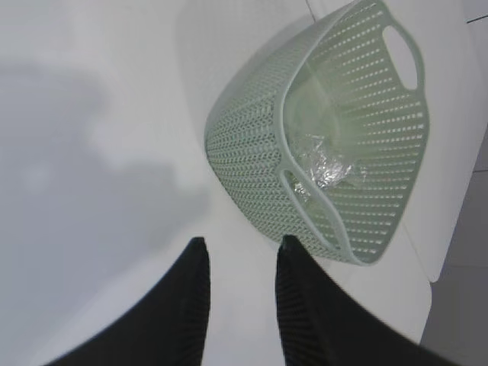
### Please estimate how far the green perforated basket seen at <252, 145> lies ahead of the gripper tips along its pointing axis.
About 11.6 cm along the axis.

